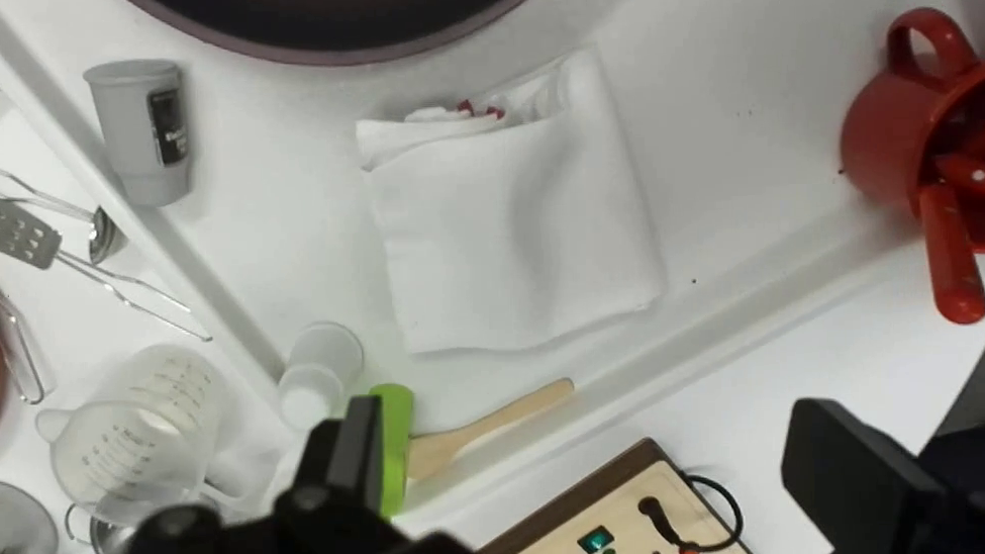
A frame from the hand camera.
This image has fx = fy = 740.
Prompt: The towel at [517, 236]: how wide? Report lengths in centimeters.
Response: Probably around 14.9 centimeters.

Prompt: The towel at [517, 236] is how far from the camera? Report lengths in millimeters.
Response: 386 millimeters.

